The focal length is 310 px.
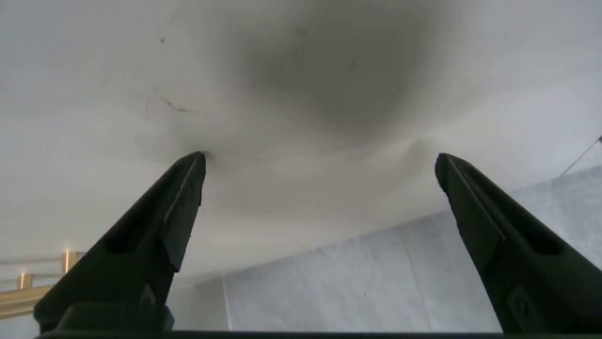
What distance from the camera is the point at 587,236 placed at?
19.44 inches

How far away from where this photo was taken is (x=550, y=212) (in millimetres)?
521

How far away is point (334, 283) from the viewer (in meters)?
0.726

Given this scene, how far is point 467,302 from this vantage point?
57.6cm

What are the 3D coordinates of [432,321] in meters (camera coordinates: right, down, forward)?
(0.259, 0.305, 0.603)

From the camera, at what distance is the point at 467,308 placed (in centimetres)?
57.3

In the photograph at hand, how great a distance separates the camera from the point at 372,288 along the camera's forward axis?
2.218ft

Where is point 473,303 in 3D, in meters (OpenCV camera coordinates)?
(0.322, 0.254, 0.570)

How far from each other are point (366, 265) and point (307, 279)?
156 mm

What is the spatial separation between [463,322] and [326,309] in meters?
0.292

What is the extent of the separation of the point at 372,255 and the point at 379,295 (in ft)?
0.276

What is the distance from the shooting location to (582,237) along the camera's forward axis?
49.6 cm

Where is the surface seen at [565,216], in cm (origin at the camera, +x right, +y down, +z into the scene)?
(44.2, 8.2, 51.1)

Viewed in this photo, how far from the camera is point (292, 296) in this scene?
76.8cm

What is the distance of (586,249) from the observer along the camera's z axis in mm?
492
